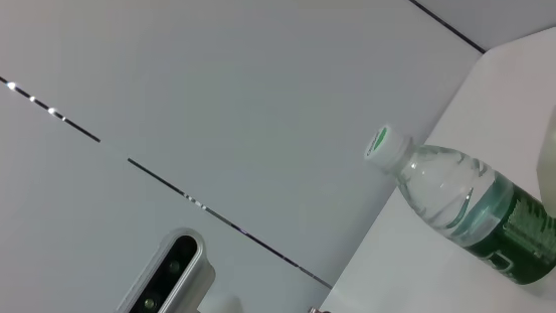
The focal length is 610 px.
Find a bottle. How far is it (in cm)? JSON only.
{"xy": [462, 198], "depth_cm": 42.4}
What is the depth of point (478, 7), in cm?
78.1
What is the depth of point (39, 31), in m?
0.818
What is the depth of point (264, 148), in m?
0.864
